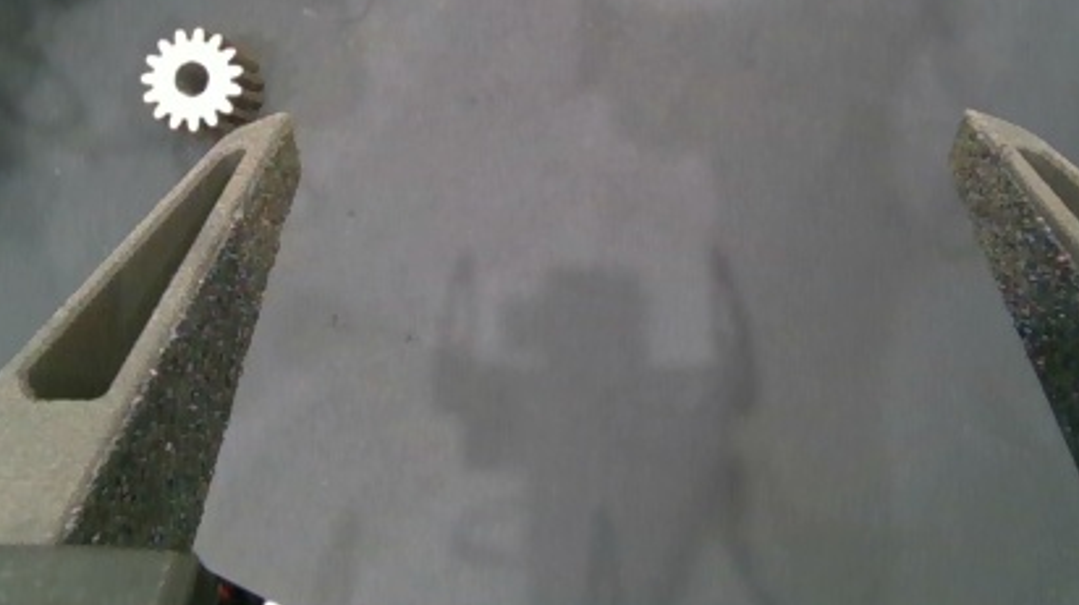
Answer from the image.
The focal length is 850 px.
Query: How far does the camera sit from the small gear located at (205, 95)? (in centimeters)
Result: Approx. 34.4 cm.
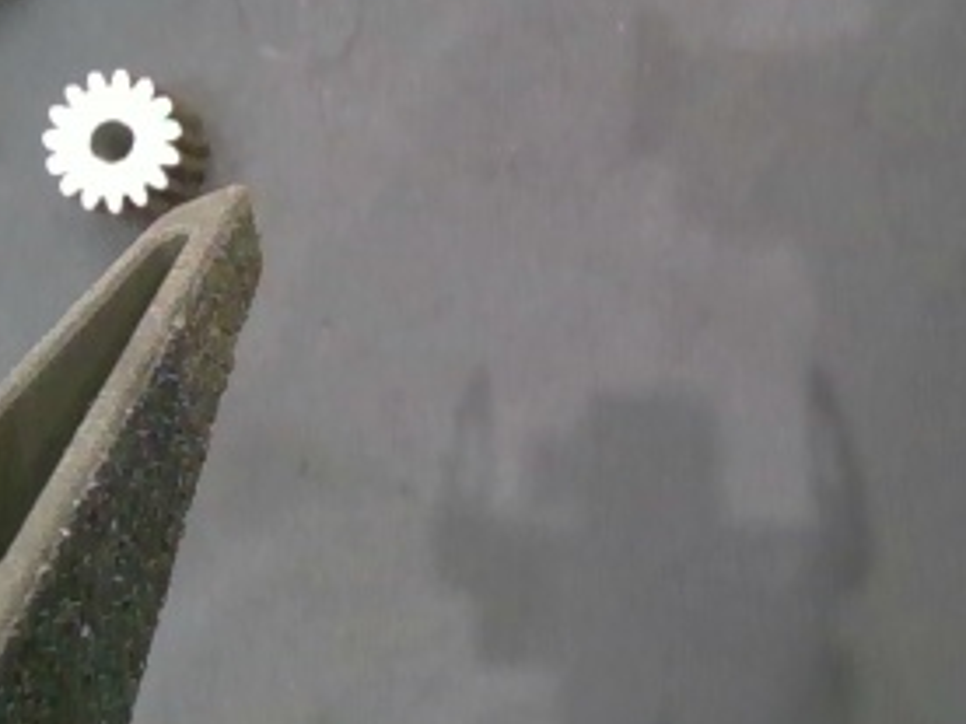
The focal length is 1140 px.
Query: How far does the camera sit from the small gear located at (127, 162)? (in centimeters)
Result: Approx. 34.1 cm.
